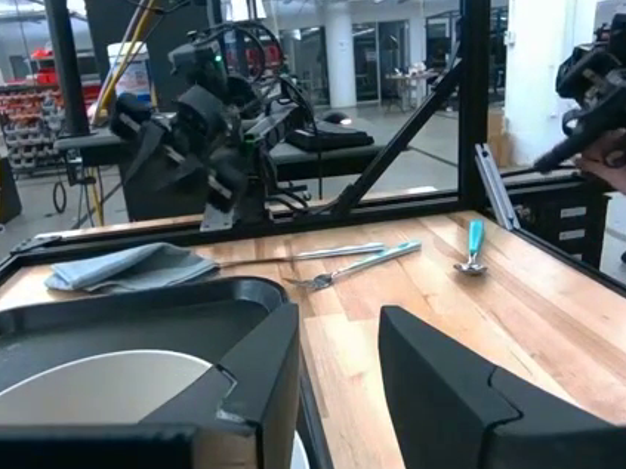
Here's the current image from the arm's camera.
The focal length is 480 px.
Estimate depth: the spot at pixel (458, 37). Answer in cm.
73.6 cm.
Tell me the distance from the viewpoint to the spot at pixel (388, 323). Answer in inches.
3.8 in.
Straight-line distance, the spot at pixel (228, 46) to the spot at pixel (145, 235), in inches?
12.3 in.
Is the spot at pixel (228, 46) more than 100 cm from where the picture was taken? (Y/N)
N.
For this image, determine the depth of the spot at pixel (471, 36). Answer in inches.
28.5 in.
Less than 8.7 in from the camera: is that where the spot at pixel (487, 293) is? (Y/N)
N.
